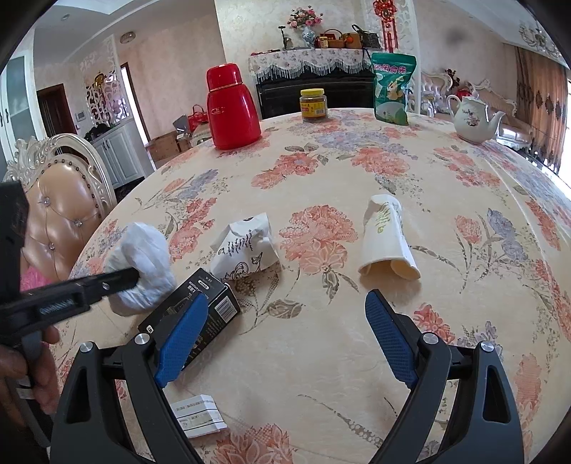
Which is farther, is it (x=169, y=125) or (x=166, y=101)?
(x=169, y=125)

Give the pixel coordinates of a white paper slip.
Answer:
(198, 416)

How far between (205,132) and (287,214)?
263.9 centimetres

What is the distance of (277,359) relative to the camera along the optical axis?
0.511 ft

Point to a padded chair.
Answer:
[64,207]

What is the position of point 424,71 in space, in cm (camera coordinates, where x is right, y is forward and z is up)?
(193.2, 196.8, 229.9)

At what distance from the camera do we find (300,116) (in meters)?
0.73

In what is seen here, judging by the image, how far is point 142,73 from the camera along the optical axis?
2.46 m

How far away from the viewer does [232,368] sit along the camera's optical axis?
0.502 feet

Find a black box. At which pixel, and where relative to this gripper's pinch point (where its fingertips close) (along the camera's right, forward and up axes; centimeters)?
(213,319), offset (-6.3, 4.0, -3.4)

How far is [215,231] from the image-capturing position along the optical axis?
290 millimetres

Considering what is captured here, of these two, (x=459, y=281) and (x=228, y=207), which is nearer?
(x=459, y=281)

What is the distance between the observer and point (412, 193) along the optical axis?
0.972 ft

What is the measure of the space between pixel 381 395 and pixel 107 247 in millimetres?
454

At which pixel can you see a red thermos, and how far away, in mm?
(232, 107), 478 mm

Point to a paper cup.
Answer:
[387, 236]

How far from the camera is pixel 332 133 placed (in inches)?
21.12

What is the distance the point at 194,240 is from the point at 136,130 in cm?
332.3

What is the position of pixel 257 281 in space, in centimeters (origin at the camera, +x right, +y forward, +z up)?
(-3.0, 21.9, -4.6)

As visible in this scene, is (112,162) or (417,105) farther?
(112,162)

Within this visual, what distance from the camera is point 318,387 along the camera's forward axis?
134 millimetres

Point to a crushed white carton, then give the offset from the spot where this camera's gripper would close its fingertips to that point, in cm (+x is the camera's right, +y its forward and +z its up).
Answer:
(246,246), offset (-3.8, 7.0, 2.7)

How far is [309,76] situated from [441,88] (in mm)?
2086
